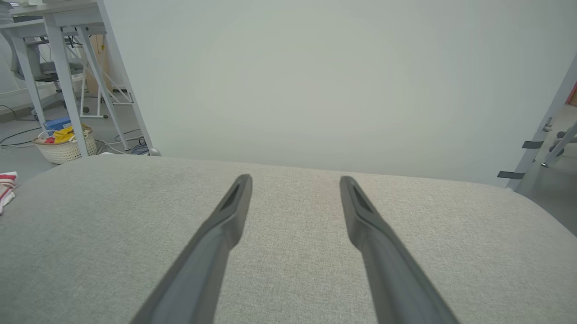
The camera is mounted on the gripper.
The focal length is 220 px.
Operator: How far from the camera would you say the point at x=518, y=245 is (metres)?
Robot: 0.291 m
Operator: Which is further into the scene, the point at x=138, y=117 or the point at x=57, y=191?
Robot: the point at x=138, y=117
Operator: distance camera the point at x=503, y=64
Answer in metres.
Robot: 0.470 m
